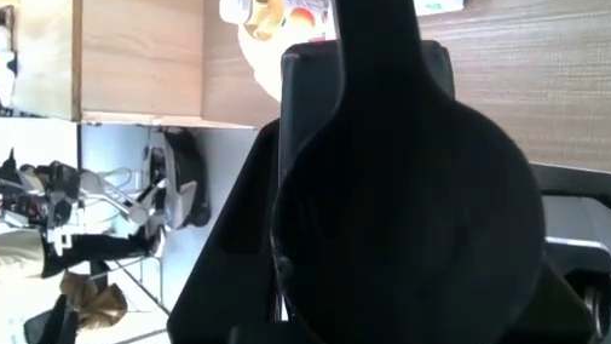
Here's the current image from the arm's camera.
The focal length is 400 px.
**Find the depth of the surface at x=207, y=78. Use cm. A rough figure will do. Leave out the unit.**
87

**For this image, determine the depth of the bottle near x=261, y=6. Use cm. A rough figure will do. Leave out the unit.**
46

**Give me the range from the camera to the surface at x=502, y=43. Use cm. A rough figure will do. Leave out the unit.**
37

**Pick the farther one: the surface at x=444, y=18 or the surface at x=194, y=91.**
surface at x=194, y=91

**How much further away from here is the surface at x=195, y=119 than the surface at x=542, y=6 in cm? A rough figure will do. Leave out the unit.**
55

